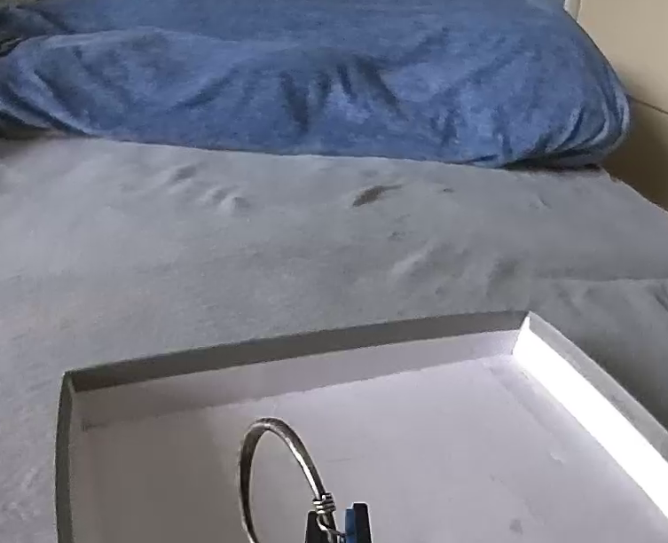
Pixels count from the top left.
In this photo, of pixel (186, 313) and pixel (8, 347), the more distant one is pixel (186, 313).
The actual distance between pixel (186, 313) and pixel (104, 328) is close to 6cm.
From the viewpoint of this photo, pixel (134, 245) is 46cm away.
